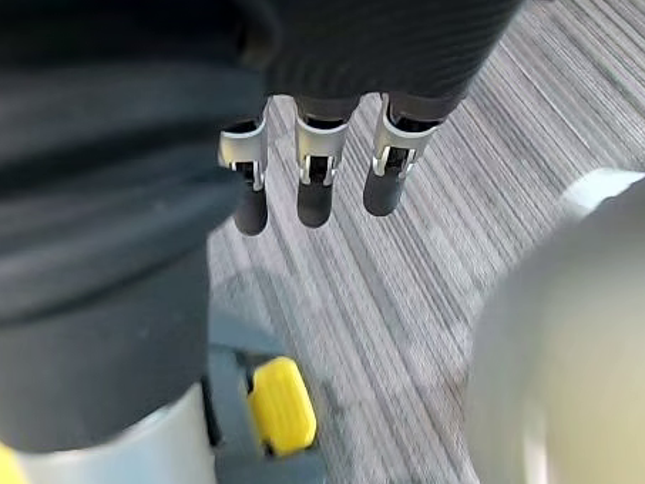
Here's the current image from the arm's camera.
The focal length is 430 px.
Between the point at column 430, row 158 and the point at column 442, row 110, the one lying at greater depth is the point at column 430, row 158.
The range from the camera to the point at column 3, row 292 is 1.7 inches.
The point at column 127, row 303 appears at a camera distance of 2.0 inches.
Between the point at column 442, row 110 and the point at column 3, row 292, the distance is 4.2 inches.
